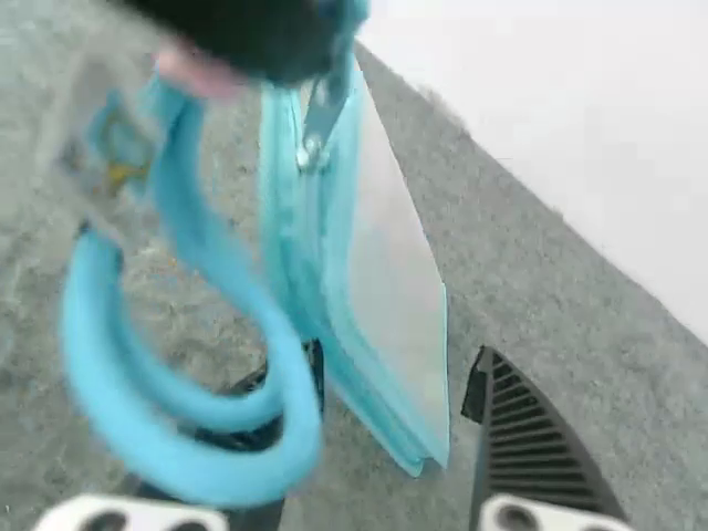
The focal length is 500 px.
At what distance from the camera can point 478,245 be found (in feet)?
1.266

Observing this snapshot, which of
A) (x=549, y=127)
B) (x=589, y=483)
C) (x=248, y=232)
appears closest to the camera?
(x=589, y=483)

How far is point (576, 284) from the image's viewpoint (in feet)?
1.317

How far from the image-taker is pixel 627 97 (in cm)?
39.9

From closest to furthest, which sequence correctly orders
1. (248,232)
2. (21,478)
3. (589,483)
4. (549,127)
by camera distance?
(589,483) → (21,478) → (248,232) → (549,127)

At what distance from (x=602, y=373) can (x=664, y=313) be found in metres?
0.108

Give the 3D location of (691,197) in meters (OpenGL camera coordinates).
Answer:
(0.280, 0.051, -0.411)

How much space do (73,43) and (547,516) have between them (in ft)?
1.346

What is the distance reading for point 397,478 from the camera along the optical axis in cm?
26.9

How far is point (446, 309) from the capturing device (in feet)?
1.097

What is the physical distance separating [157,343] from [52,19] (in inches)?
10.54

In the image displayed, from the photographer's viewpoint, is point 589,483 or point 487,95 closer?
point 589,483

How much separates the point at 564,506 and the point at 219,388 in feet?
0.696

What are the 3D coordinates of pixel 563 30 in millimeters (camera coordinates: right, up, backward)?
(170, 182, -400)

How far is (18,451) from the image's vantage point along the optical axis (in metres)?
0.215

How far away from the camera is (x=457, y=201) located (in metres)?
0.403

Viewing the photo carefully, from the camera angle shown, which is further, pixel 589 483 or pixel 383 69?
pixel 383 69

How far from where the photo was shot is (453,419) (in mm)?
299

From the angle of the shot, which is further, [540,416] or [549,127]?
[549,127]

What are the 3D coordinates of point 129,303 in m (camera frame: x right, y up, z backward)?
(-0.116, -0.023, -0.268)

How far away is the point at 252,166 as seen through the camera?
36.0cm

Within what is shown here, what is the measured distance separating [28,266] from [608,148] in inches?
16.81

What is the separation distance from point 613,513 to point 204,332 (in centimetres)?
23.1
